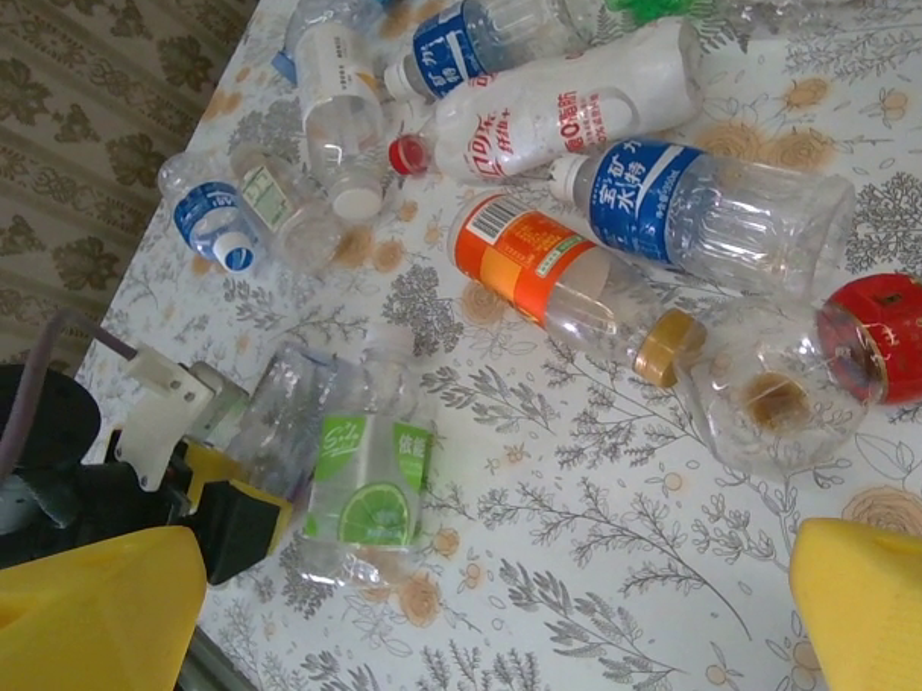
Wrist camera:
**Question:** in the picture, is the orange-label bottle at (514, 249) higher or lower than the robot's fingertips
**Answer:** higher

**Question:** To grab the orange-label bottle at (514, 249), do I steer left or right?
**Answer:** right

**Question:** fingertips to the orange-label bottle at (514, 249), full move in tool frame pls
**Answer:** 14 mm to the right, 31 mm down, 252 mm forward

